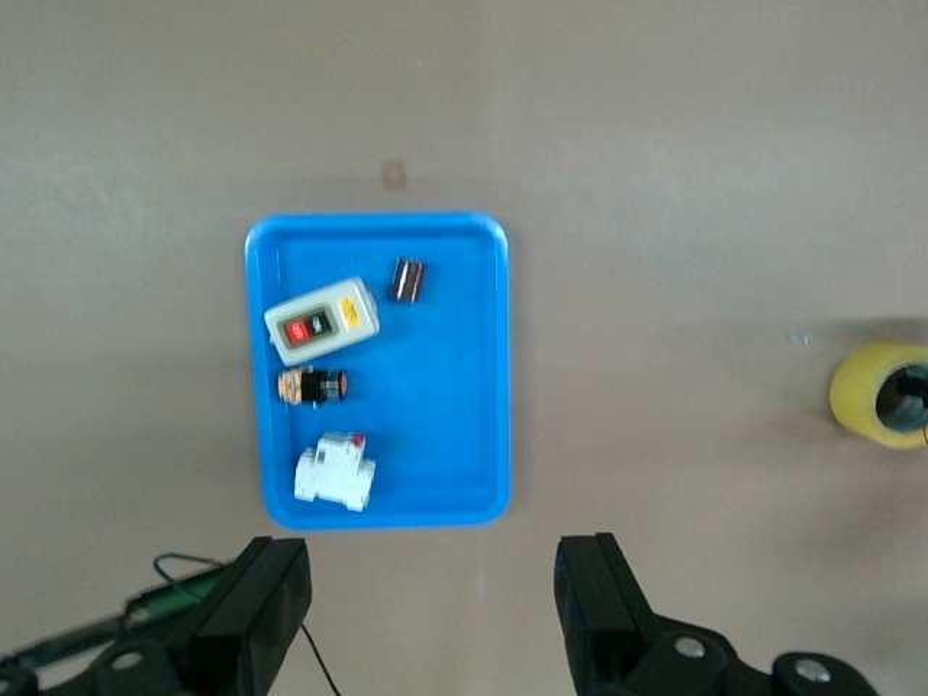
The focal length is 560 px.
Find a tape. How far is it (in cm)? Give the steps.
Location: (875, 396)
Edge pixels: (877, 342), (877, 442)
Span in pixels = 442 − 342 = 100 px
Physical span ≈ 11.0 cm
Distance = focal length × physical span / span in pixels = 560 × 11.0 / 100 = 61.6 cm
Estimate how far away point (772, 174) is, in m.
0.591
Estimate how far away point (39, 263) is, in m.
0.575
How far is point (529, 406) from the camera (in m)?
0.623
